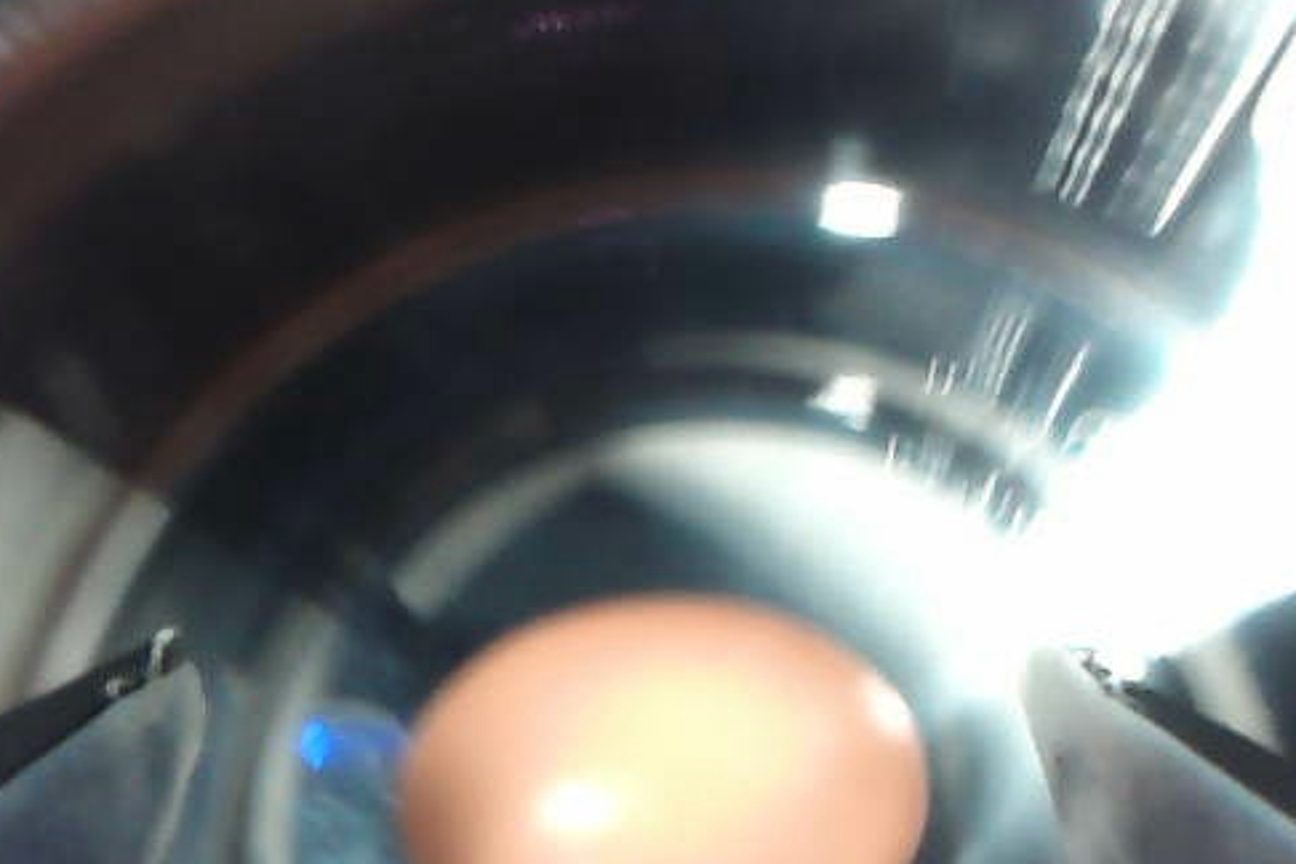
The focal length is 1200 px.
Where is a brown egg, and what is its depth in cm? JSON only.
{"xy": [673, 785], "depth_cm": 10.7}
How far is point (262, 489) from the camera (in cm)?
17.5
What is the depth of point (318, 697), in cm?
17.9
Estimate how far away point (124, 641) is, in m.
0.159
